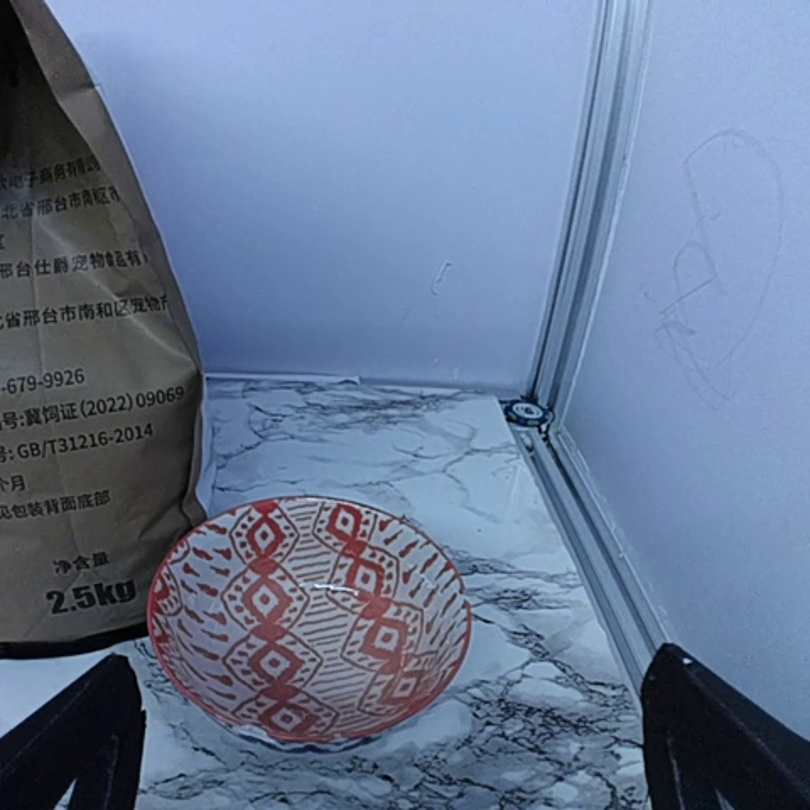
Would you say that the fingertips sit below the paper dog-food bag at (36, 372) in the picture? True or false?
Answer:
True.
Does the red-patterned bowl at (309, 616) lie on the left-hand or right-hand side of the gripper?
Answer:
Left.
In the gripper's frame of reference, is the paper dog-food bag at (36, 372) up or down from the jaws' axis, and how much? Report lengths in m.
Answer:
Up 0.023 m.
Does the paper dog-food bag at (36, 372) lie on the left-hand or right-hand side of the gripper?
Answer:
Left.
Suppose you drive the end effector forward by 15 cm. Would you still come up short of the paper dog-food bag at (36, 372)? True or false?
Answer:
False.
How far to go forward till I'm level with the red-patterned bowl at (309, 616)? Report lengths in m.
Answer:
0.119 m.
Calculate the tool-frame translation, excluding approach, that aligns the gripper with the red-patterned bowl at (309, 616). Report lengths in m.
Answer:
Left 0.036 m, down 0.108 m.
